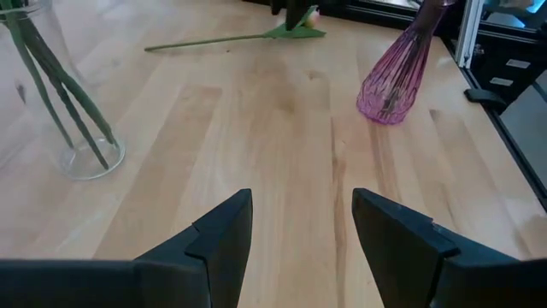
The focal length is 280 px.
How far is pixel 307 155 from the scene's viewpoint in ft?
0.992

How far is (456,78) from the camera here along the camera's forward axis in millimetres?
455

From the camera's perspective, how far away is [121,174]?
0.258 metres

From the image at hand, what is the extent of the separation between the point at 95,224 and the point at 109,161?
66mm

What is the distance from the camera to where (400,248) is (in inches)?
2.83

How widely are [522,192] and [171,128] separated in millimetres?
398

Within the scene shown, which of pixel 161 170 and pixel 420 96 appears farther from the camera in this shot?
pixel 420 96

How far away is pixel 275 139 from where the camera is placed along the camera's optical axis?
0.312m

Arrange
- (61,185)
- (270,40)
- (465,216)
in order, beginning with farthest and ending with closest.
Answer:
(270,40)
(465,216)
(61,185)

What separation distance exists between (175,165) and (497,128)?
0.422m

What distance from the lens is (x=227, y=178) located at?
270mm

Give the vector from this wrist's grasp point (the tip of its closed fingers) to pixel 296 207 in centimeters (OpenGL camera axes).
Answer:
(0.9, -2.8, -14.9)

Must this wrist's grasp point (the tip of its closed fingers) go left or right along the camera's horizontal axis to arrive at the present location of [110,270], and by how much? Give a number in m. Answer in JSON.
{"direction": "left", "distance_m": 0.031}

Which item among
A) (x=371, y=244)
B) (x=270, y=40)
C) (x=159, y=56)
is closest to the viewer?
(x=371, y=244)

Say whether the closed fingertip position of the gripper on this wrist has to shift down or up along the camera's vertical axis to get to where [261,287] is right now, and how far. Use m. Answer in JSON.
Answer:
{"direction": "down", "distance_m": 0.080}

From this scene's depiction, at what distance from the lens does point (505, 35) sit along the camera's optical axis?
0.547 m

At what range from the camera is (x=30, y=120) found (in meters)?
0.286

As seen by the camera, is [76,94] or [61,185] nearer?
[76,94]

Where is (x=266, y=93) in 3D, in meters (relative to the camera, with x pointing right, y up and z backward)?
(-0.012, 0.083, -0.364)

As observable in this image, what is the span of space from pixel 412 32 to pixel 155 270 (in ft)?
1.081

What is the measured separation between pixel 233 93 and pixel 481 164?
12.38 inches

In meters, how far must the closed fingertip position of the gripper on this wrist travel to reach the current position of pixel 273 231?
0.138

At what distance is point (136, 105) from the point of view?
319mm

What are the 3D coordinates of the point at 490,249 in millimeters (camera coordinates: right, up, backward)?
(48, -21, -61)

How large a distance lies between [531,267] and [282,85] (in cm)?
36.0

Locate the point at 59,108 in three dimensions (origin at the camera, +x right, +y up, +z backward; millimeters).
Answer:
(-171, 38, -217)

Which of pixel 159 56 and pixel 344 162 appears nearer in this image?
pixel 344 162
